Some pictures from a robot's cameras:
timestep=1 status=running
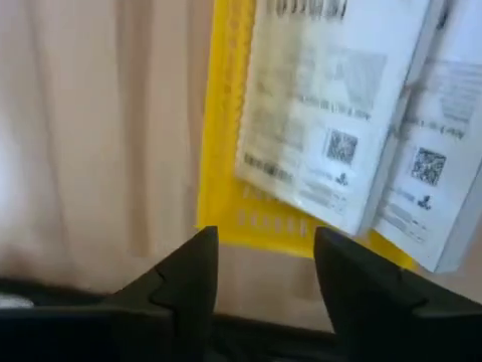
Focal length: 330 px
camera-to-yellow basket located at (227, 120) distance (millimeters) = 169
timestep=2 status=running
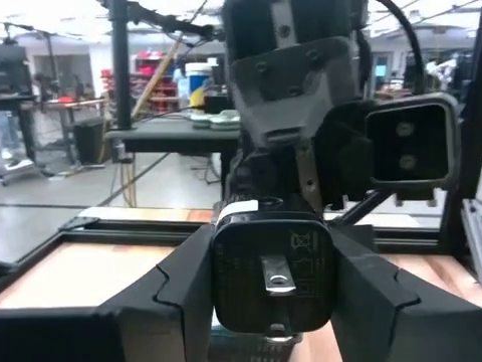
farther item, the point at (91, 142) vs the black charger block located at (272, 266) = point at (91, 142)
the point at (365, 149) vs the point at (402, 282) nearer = point at (402, 282)
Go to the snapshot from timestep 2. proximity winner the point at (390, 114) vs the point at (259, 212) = point at (259, 212)
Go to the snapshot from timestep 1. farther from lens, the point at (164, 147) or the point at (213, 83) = point at (164, 147)
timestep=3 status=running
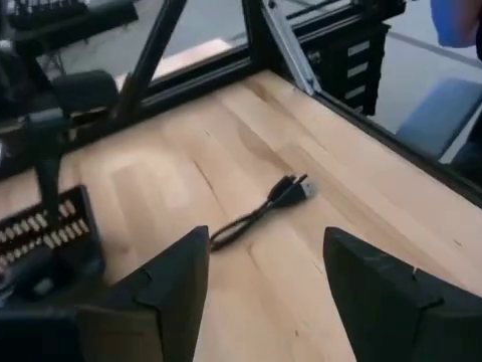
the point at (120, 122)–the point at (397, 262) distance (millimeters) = 430
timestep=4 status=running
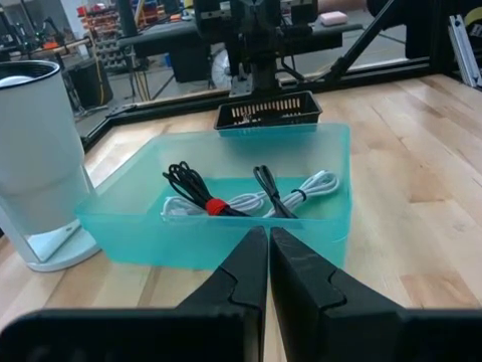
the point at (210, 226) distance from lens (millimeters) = 268
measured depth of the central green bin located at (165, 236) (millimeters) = 291
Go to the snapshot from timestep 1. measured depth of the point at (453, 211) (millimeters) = 126
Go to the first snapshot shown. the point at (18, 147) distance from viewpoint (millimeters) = 234
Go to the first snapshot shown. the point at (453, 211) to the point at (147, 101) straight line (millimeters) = 176
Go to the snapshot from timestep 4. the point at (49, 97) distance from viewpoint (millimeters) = 295
